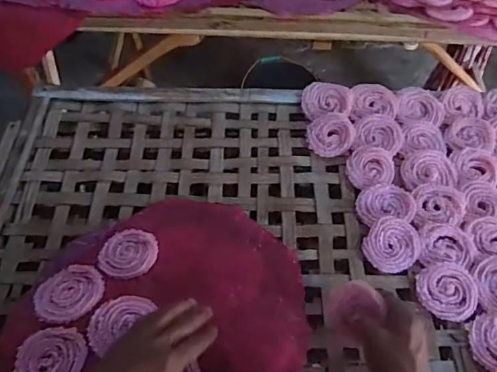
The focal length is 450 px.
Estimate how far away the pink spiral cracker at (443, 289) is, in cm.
58.0
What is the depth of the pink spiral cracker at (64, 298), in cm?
54.0
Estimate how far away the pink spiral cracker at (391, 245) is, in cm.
60.7
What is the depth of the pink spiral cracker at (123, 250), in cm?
57.7
